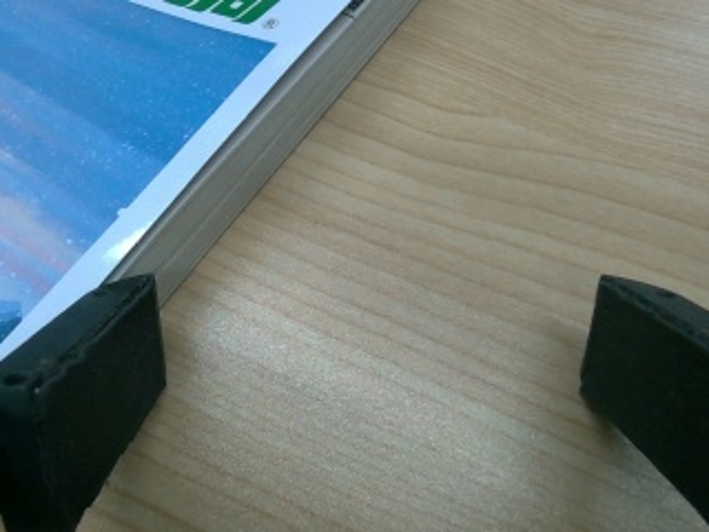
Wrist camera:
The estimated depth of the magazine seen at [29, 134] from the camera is 10.3 cm.
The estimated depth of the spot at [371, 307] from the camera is 10.8 cm.
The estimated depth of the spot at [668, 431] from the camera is 7.1 cm.
